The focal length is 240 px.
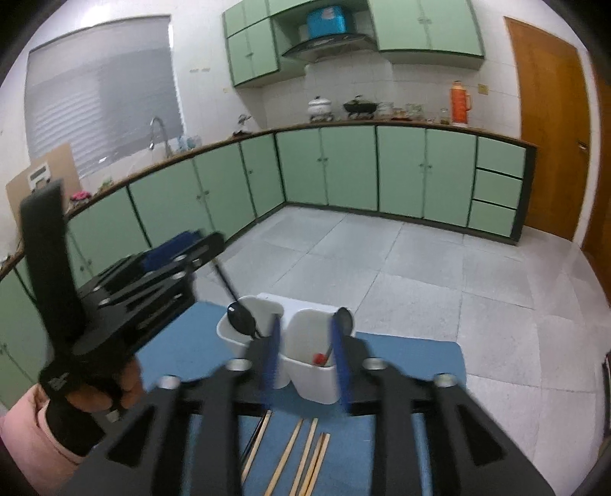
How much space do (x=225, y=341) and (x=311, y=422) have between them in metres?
0.15

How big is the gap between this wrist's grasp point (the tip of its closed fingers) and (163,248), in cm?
13.9

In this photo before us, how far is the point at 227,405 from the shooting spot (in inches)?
2.18

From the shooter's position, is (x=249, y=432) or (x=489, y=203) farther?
(x=489, y=203)

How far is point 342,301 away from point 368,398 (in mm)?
1074

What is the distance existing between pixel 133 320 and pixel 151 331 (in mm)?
12

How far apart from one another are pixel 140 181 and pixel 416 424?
1525mm

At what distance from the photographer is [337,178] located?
5.971 feet

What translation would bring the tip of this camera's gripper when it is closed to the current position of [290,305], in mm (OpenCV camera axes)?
(-18, 16, 137)

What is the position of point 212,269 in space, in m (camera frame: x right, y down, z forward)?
(-0.626, 0.063, 1.501)

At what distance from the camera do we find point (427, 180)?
1420mm

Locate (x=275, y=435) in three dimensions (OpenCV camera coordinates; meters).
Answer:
(-0.038, 0.224, 0.236)

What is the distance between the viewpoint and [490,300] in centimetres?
91.9

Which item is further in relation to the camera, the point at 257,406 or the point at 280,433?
the point at 280,433

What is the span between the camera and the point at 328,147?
1.70 m

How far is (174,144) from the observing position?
159.1 cm

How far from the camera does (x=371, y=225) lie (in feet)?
5.60

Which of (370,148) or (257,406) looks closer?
(257,406)

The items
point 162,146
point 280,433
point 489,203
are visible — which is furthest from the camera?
point 162,146

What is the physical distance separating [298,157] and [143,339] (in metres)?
2.04

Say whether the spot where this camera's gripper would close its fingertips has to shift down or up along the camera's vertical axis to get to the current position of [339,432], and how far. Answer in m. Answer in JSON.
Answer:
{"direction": "down", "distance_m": 0.178}

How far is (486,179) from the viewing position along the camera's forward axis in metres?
1.15

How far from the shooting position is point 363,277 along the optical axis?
123.3 centimetres

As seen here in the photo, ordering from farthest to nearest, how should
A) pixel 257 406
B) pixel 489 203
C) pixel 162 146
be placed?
1. pixel 162 146
2. pixel 489 203
3. pixel 257 406

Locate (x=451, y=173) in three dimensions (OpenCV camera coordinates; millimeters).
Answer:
(988, -588, 1285)

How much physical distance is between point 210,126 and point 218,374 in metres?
2.37

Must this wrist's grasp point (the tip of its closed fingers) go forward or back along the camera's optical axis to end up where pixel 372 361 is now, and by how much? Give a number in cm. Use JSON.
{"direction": "back", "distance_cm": 5.3}
